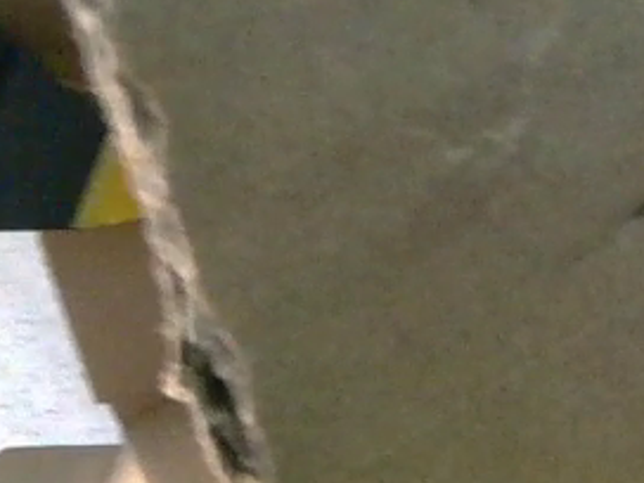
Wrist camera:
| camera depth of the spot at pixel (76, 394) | 574 mm |
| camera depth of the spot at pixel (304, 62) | 52 mm |
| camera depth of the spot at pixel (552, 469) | 69 mm |
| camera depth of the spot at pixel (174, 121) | 50 mm |
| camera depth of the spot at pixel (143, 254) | 335 mm |
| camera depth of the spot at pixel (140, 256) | 335 mm |
